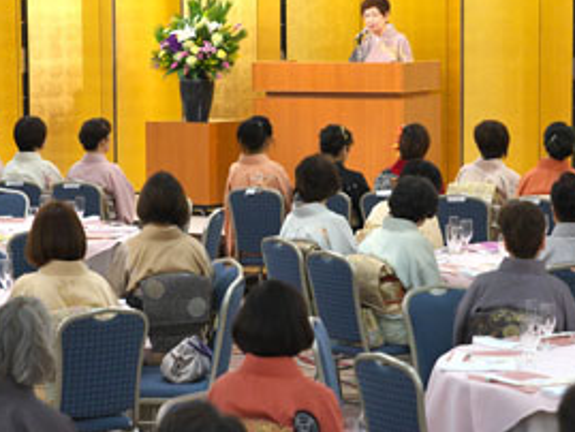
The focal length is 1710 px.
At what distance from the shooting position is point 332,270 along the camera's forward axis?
8030 millimetres

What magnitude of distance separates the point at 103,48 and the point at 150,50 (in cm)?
61

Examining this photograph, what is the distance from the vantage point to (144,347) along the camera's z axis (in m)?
7.45

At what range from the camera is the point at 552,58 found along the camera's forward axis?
15.9 meters

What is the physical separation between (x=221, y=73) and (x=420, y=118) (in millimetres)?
1920

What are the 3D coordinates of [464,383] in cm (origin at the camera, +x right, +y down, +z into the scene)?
(63, 60, 609)

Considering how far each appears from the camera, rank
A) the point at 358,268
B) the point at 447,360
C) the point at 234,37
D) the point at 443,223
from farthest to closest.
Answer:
the point at 234,37 → the point at 443,223 → the point at 358,268 → the point at 447,360

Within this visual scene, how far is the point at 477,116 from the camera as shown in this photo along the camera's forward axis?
16.2 meters

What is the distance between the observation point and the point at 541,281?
686 centimetres

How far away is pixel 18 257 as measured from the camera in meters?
8.98

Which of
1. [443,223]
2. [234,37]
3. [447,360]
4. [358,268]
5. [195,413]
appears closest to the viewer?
[195,413]

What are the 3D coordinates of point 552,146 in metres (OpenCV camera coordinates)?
(1.62, -0.42, 10.38)

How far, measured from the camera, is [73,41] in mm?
17239

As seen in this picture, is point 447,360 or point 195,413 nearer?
point 195,413

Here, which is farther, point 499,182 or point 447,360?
point 499,182

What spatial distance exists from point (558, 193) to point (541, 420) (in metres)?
2.18

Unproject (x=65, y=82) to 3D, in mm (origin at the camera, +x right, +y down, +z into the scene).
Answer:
(-2240, -1347, 17290)

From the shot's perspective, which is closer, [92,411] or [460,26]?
[92,411]

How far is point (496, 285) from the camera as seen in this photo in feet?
22.5

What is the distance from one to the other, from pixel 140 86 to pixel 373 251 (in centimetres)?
934

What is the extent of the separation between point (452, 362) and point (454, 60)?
10.1 metres

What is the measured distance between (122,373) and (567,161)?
460 cm

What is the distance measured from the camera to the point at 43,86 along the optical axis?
17.2m
